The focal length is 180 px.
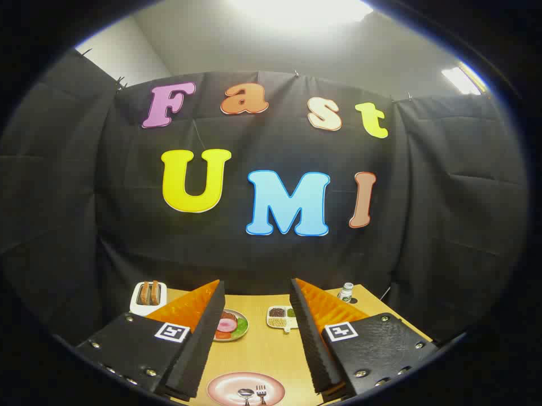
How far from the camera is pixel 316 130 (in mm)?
743

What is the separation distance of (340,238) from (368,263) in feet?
0.97

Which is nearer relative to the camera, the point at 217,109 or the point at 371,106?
the point at 217,109

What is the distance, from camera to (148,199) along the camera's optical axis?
641 mm

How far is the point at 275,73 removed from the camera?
0.68m

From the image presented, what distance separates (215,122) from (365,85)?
0.96 meters

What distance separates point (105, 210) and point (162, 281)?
0.49 meters

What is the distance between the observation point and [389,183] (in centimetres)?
84.0

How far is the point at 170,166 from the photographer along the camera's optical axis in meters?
0.65

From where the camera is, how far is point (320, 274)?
2.696ft

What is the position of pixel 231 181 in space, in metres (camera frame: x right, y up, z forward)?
(-0.156, 0.096, 0.701)

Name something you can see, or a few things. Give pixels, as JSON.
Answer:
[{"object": "spoon", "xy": [246, 393]}, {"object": "pink plate", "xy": [219, 389]}, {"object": "tabletop", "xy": [256, 349]}]

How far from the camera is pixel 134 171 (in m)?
0.61

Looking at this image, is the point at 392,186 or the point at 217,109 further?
the point at 392,186

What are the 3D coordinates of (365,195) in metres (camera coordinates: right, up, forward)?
(0.466, 0.041, 0.815)

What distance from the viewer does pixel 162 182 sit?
64.8 cm

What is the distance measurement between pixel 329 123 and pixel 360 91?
0.42 m
